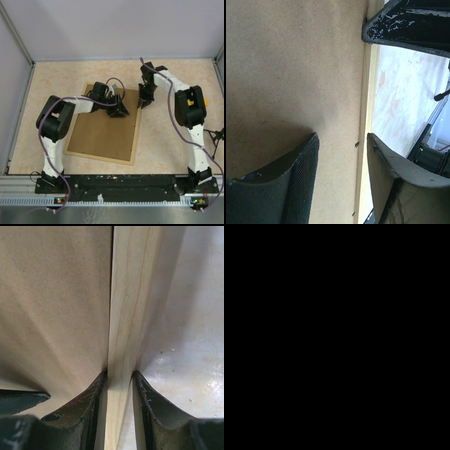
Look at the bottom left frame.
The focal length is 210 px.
Q: Please estimate the fingertips' distance from the wood rail at x=131, y=299.
(a) 6.5 centimeters
(b) 12.9 centimeters
A: a
